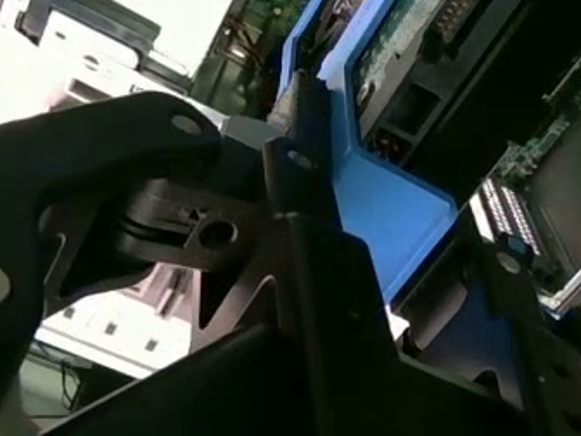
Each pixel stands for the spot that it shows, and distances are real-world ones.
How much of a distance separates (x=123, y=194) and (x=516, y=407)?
62mm

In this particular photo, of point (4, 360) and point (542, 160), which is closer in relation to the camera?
point (4, 360)

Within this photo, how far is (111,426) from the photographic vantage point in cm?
6.6

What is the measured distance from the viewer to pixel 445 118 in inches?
5.12

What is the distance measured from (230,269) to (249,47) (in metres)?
0.35

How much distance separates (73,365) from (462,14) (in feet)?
5.00

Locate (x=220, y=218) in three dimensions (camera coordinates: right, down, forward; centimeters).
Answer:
(-1.1, 0.0, 10.8)

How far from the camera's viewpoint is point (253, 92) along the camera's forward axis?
0.41 meters

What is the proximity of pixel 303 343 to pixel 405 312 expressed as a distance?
0.06 meters

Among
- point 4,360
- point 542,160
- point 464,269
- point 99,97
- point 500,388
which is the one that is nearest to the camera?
point 4,360

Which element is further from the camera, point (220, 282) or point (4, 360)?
point (220, 282)

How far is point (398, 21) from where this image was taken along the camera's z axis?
146mm

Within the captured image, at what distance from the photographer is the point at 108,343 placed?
64.6cm

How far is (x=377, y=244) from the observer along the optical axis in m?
0.13

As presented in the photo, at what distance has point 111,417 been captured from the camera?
0.221 ft

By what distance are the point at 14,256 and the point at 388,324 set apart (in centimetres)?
4.5

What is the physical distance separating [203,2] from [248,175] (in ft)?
0.73

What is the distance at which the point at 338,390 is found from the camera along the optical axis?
7.3 centimetres

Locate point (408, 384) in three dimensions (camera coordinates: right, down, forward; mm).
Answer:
(15, 20, 84)

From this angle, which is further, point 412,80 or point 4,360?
point 412,80

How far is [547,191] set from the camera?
47.4 centimetres

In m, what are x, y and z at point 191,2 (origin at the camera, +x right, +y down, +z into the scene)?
(-0.045, -0.099, 0.313)

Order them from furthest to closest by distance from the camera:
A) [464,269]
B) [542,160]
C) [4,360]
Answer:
1. [542,160]
2. [464,269]
3. [4,360]
